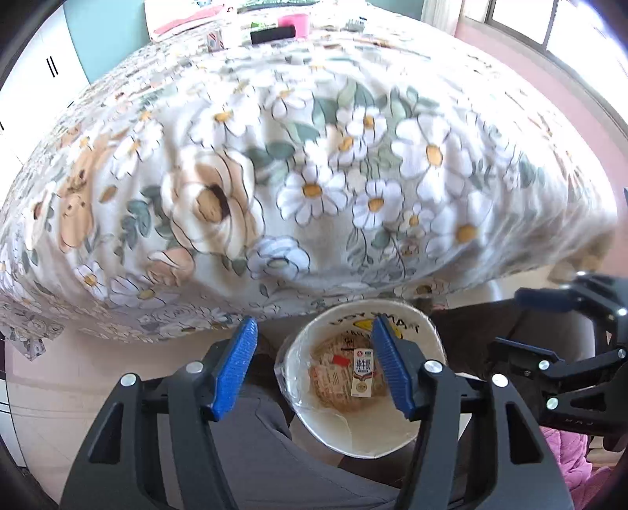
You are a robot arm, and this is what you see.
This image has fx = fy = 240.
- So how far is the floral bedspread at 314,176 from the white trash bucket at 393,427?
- About 40.2 centimeters
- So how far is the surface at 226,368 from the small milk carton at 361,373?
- About 52.2 centimeters
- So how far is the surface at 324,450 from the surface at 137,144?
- About 69.8 centimeters
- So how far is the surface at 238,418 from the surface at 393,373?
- About 22.1 centimeters
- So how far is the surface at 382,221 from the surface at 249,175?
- About 10.6 centimeters
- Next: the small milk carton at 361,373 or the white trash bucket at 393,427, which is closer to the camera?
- The white trash bucket
